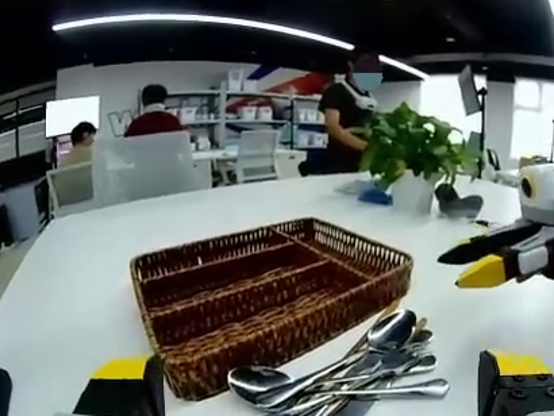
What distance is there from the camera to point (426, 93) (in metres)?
4.957

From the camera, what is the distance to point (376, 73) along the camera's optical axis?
59.69 inches

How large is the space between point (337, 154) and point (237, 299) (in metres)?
1.438

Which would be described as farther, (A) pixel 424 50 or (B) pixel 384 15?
(A) pixel 424 50

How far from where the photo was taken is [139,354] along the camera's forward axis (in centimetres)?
26.2

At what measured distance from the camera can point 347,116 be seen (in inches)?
61.41

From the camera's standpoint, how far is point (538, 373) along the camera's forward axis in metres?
0.053

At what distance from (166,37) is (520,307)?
519.5 centimetres

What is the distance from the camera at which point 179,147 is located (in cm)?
114.8

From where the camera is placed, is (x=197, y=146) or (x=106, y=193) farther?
(x=197, y=146)

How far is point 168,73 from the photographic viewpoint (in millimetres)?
4392

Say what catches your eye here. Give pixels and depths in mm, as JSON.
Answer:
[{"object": "counter", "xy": [81, 269], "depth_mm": 458}]

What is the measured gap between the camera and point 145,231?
2.164ft

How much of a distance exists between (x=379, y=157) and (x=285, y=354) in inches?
25.84

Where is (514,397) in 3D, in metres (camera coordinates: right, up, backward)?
(0.068, -0.055, -0.047)

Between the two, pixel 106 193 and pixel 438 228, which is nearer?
pixel 438 228

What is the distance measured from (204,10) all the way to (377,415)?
4.016 m

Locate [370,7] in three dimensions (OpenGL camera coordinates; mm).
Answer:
(1105, 2662, -2913)
